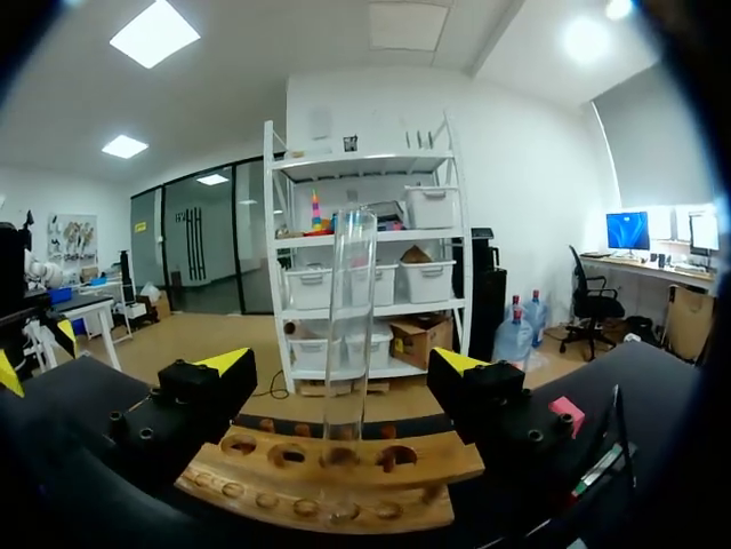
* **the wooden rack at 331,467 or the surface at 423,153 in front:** wooden rack at 331,467
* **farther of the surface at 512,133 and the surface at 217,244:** surface at 217,244
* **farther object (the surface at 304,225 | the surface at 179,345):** surface at 179,345
